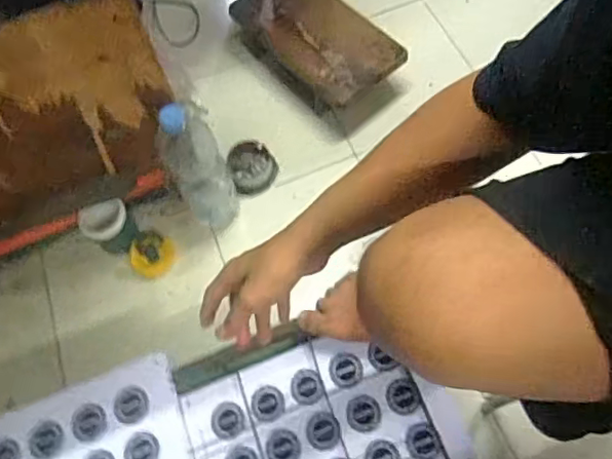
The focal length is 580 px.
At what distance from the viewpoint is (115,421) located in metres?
0.783

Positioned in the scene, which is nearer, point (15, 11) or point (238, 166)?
point (15, 11)

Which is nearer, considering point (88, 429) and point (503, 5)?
point (88, 429)

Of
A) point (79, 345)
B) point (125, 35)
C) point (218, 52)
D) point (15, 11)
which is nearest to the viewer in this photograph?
point (15, 11)

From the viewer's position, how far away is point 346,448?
79.2cm

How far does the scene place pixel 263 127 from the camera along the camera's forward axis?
3.619ft

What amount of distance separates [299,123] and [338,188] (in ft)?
2.108

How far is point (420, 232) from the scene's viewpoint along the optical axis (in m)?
0.359

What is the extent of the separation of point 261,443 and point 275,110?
1.984ft

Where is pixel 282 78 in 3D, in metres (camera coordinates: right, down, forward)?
(-0.047, -0.313, 1.157)

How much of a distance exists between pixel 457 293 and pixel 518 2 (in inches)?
43.16

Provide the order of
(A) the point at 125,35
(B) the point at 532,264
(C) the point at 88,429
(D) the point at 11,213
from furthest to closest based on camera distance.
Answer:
(D) the point at 11,213
(C) the point at 88,429
(A) the point at 125,35
(B) the point at 532,264

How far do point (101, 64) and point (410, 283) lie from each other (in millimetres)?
519

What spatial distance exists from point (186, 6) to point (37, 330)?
76.6 cm

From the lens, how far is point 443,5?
1224 mm

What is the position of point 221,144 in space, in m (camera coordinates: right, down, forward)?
(-0.157, -0.163, 1.065)

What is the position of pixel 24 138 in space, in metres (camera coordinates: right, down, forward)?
(-0.377, -0.126, 0.761)

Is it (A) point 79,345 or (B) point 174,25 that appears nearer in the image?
(A) point 79,345

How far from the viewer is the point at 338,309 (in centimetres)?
77.9

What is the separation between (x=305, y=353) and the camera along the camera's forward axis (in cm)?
82.7

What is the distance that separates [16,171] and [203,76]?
46.7cm

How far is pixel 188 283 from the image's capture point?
1021mm

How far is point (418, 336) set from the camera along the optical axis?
0.352 m
